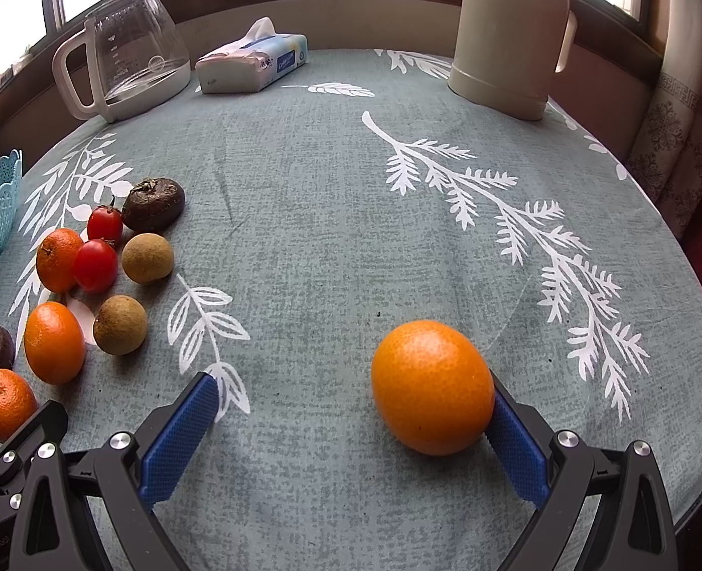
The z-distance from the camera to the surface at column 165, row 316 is 126 mm.
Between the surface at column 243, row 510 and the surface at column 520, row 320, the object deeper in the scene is the surface at column 520, row 320.
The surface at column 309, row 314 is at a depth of 128 mm.
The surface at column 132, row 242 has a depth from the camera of 124 mm.
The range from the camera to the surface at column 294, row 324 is 126 mm.
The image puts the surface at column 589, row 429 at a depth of 92 mm.
